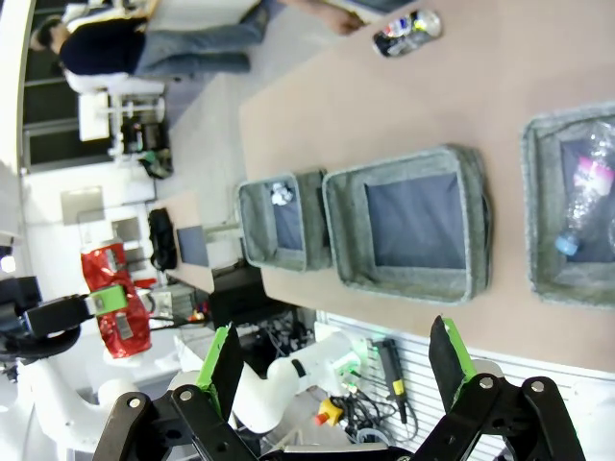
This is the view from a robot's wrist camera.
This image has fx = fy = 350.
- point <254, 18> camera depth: 91 inches
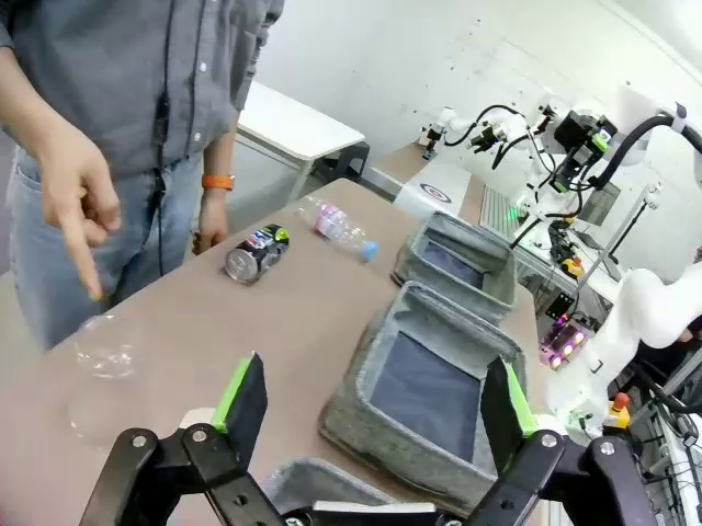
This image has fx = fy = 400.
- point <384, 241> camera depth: 33 inches
